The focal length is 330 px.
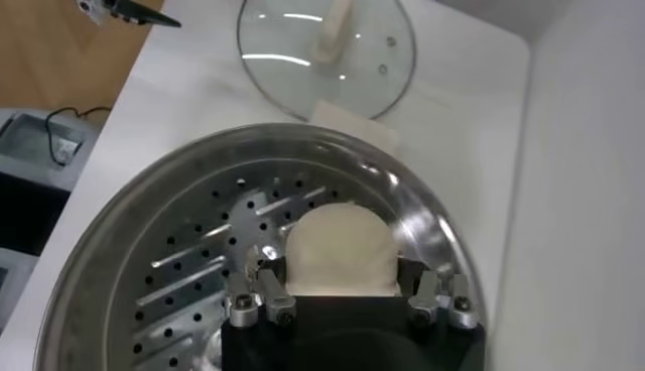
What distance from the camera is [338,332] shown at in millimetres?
138

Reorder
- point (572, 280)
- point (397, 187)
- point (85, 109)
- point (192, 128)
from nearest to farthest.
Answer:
point (397, 187) → point (572, 280) → point (192, 128) → point (85, 109)

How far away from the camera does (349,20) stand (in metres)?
0.479

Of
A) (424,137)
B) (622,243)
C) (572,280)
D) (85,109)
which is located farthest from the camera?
(85,109)

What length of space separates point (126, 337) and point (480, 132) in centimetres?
53.2

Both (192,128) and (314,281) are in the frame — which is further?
(192,128)

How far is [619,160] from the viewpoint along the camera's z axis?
374mm

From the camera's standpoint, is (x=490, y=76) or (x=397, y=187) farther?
(x=490, y=76)

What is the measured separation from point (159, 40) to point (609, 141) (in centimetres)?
60.6

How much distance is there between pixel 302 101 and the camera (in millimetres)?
491

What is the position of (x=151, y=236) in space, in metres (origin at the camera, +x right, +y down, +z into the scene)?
(-0.142, 0.040, 0.266)

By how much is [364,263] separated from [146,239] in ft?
0.576

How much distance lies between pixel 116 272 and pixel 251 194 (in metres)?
0.119

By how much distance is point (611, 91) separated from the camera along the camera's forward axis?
412 millimetres

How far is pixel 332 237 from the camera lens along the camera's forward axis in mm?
227

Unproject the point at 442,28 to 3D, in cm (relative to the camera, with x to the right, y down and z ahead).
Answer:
(20.0, -27.1, 56.2)

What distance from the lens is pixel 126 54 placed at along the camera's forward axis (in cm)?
116.3

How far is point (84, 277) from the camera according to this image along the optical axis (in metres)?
0.222

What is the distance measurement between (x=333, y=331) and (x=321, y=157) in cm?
16.7

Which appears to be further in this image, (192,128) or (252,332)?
(192,128)

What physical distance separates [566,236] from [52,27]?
1.579 m

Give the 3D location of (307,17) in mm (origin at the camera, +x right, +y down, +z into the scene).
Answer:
(-29, -269, 522)

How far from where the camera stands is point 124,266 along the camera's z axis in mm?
254
